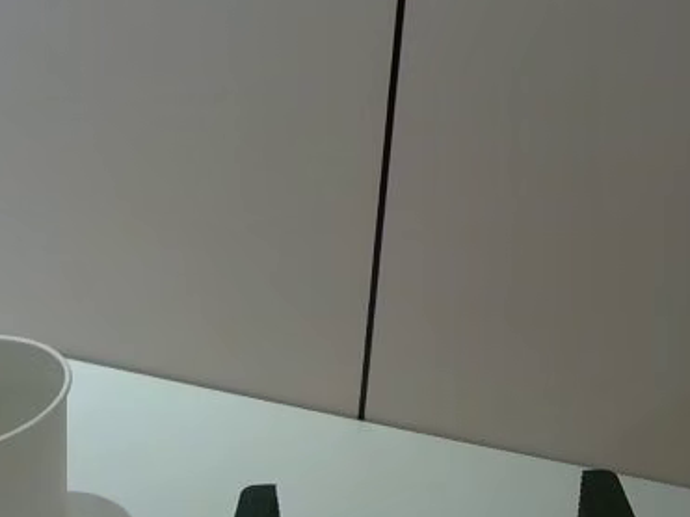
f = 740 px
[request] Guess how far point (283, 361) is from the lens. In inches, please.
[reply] Around 20.0 in
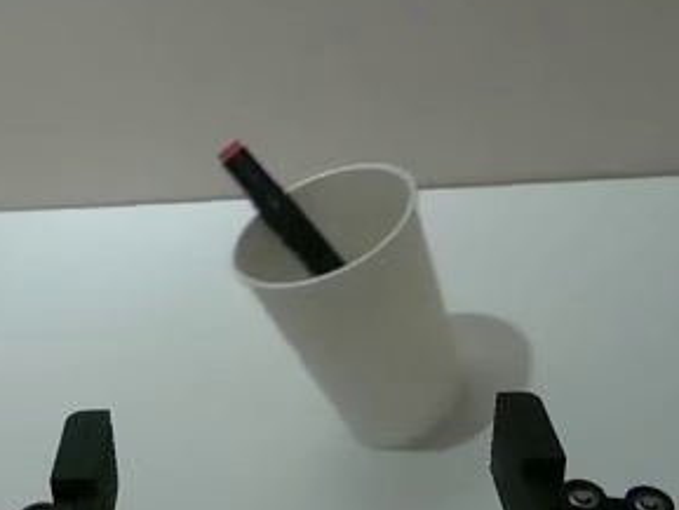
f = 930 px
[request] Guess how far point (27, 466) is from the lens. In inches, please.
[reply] Around 22.7 in
